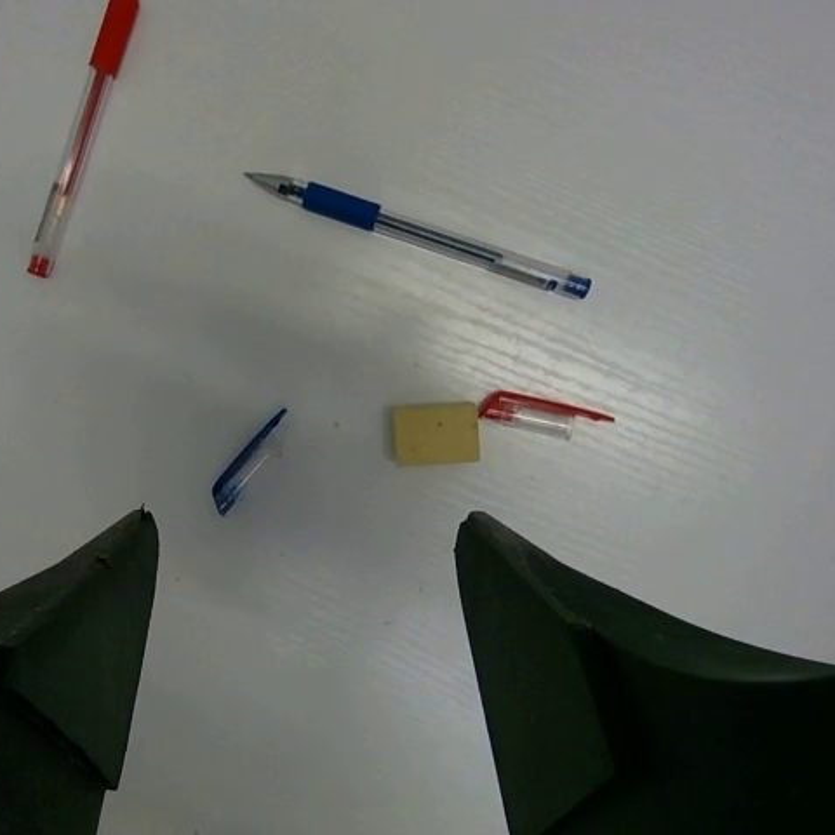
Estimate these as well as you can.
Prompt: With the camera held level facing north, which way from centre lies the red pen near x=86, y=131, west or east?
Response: west

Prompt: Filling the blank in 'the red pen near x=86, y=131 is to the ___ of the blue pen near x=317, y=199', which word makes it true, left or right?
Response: left

